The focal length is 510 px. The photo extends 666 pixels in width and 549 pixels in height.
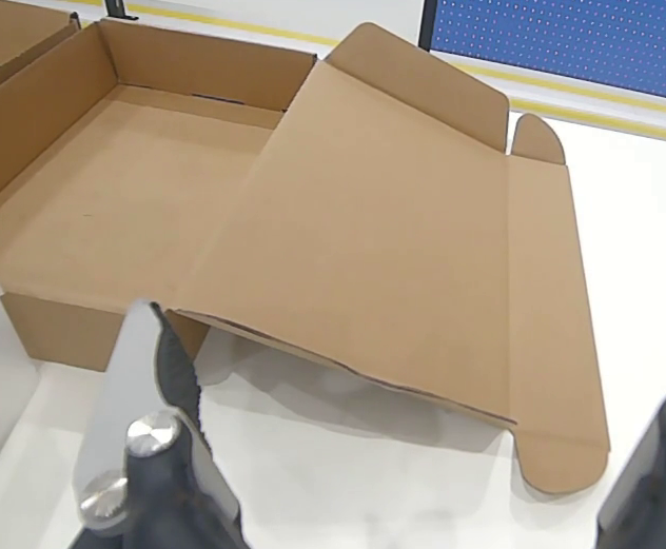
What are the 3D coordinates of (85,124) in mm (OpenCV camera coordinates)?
(-224, -137, 503)

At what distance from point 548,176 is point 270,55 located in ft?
0.96

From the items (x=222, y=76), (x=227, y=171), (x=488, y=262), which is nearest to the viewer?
(x=488, y=262)

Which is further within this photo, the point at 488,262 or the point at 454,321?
the point at 488,262

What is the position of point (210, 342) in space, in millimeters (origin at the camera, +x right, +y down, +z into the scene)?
(-77, 44, 344)

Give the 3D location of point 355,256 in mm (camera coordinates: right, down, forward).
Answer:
(16, -12, 333)

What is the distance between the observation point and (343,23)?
2.42 m

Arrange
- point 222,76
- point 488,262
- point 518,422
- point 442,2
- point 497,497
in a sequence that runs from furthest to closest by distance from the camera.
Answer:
point 442,2 > point 222,76 > point 488,262 > point 518,422 > point 497,497

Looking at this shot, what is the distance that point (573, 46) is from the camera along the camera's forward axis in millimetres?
2147

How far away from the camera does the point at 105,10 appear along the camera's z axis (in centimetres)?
262.0

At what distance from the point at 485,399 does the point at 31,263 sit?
0.32 meters

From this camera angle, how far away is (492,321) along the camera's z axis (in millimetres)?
338

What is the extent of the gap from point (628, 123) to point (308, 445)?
243.7 cm

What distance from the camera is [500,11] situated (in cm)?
214.1

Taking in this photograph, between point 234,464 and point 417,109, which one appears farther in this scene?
point 417,109

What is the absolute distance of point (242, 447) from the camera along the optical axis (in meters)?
0.30

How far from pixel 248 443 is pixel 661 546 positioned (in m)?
0.26

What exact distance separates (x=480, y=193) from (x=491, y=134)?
3.63 inches

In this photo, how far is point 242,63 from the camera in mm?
505

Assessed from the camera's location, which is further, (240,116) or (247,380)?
(240,116)

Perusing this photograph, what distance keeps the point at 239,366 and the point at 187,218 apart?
14.6 cm

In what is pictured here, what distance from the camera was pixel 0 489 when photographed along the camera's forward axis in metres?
0.28

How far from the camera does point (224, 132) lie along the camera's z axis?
502 millimetres
